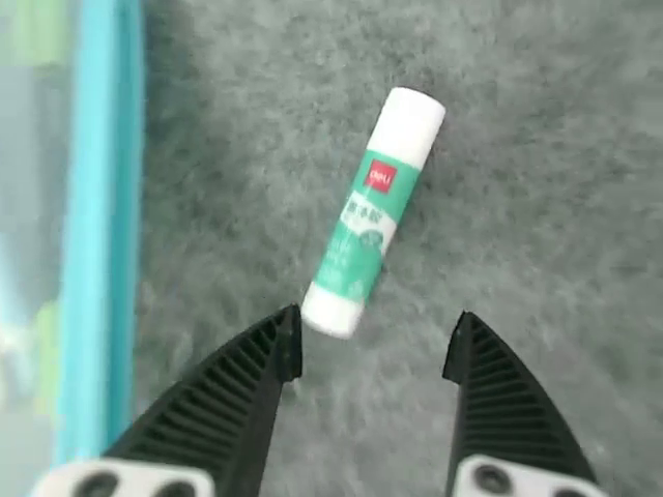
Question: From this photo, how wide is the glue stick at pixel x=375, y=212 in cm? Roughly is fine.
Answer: 2 cm.

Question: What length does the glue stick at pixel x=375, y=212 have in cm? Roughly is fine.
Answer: 9 cm.

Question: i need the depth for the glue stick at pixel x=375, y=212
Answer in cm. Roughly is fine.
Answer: 16 cm.

